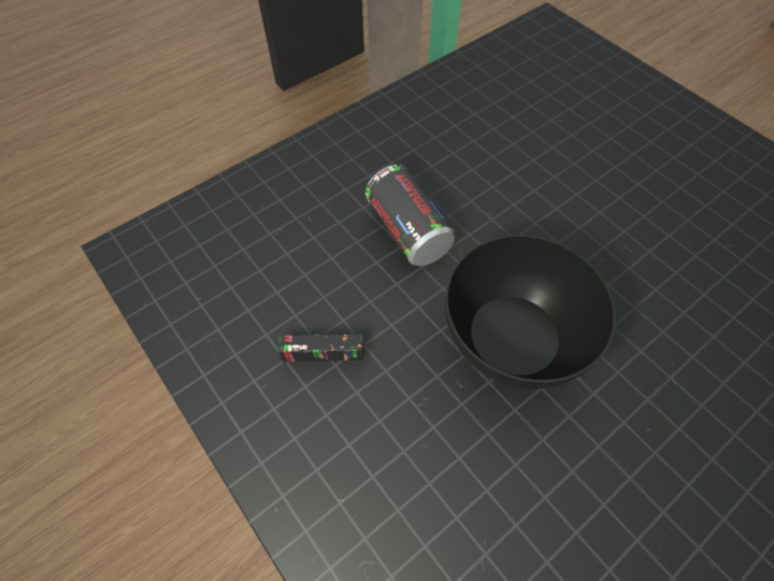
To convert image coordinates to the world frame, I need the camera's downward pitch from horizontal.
~59 degrees
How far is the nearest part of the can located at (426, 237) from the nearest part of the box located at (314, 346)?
~0.11 metres
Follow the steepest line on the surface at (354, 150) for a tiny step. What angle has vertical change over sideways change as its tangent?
~0 degrees
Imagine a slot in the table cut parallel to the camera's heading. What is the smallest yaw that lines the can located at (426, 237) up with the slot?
~28 degrees
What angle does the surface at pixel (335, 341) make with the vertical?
~90 degrees
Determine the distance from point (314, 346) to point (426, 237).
~0.18 metres
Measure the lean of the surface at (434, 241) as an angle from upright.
~1 degree
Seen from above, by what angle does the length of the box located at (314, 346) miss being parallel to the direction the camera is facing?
~89 degrees
